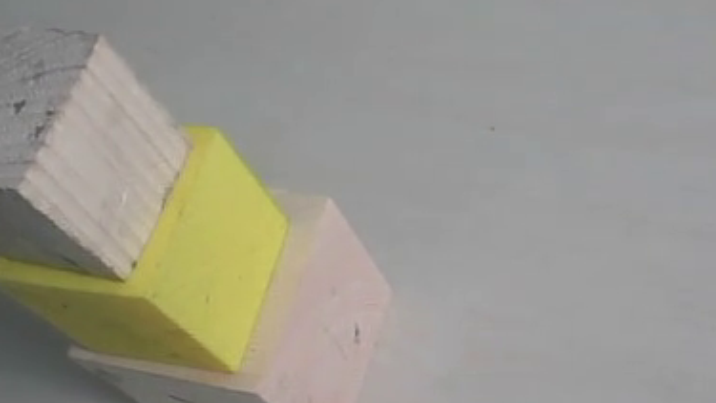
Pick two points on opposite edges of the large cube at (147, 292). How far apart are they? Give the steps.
True span: about 8.3 cm
Edge pixels: (76, 341), (275, 206)
Span in the image = sqrt((275 - 76)^2 + (341 - 206)^2) = 240 px
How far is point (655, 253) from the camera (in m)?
0.394
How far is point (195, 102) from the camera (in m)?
0.508
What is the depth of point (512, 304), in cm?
40.0
